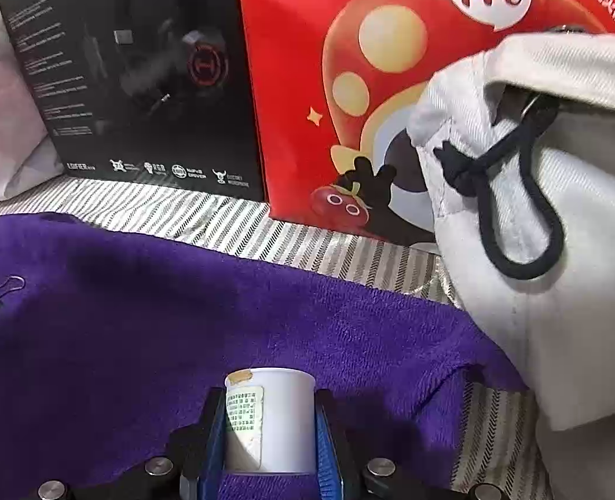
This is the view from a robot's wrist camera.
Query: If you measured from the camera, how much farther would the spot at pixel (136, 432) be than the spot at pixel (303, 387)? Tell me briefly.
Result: 3.0 centimeters farther.
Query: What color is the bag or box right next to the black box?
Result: Red
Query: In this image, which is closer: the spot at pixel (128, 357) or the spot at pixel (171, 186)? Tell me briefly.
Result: Going with the spot at pixel (128, 357).
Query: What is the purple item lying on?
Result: A striped fabric surface
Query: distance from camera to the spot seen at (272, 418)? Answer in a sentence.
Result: The camera is 9.1 centimeters from the spot seen at (272, 418).
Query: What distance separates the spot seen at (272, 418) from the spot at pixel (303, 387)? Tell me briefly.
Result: Approximately 1.4 centimeters.
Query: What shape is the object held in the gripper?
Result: It is a short cylinder.
